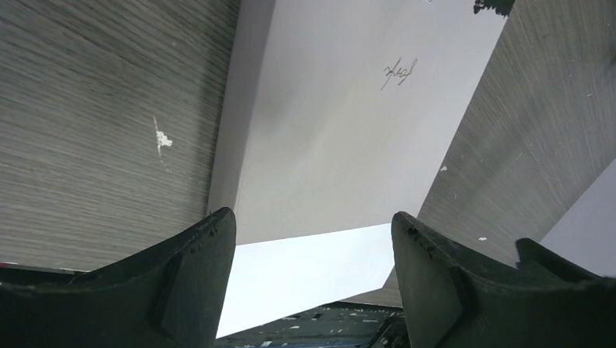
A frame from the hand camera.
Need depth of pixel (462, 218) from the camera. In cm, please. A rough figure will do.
45 cm.

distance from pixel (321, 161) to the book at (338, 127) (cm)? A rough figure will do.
2 cm.

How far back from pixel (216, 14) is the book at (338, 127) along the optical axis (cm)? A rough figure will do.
3 cm.

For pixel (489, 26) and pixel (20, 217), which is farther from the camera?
Pixel (489, 26).

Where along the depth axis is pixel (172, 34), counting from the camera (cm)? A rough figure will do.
17 cm.

